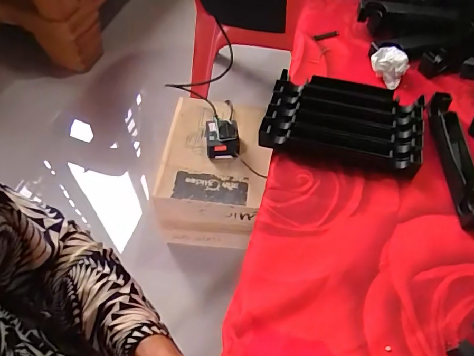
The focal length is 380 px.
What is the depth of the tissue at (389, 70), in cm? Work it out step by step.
Edge pixels: (392, 46), (392, 90)
Actual size ~ 6.6 cm
Size in pixels = 90 - 46 = 44 px
Depth = focal length * actual size / size in pixels = 380 * 6.6 / 44 = 57.0 cm
